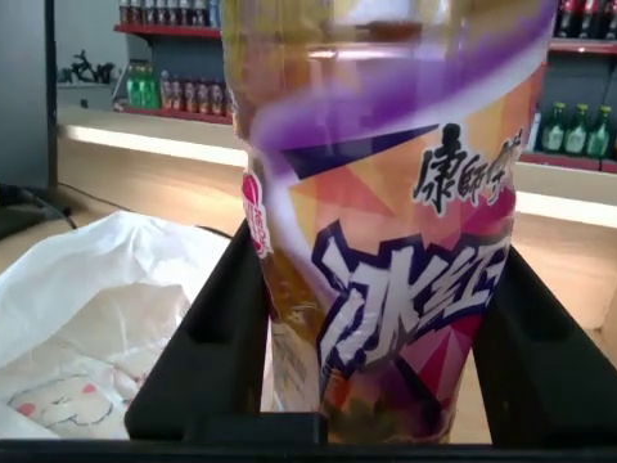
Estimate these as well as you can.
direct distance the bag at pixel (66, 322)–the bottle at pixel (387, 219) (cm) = 46.6
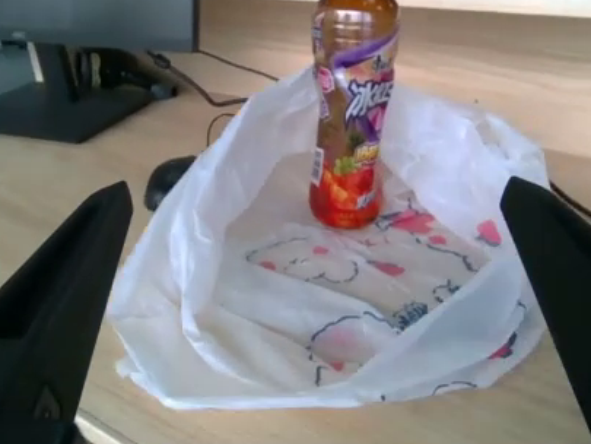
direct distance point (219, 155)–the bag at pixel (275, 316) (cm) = 12.7
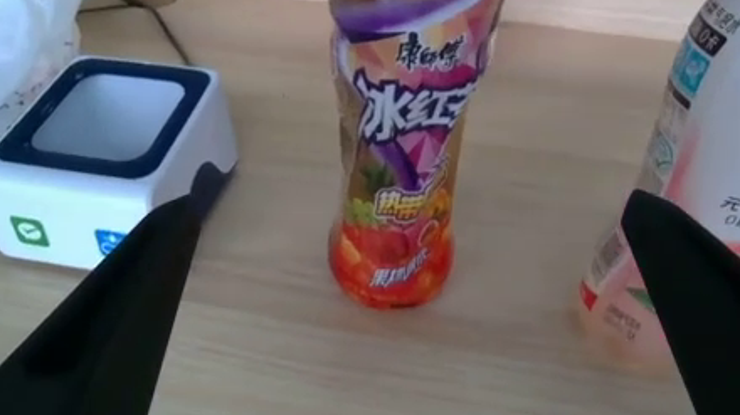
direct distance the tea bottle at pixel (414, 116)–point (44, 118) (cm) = 22.0
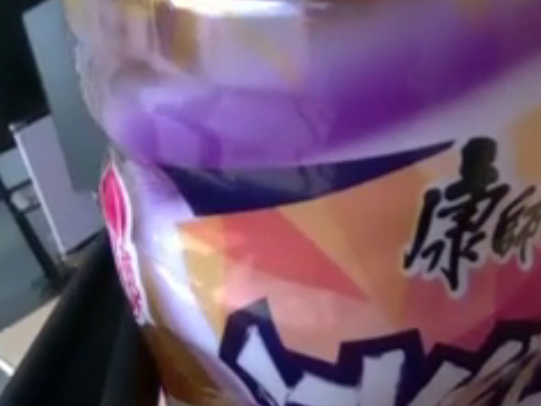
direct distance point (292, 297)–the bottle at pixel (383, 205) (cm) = 1.3
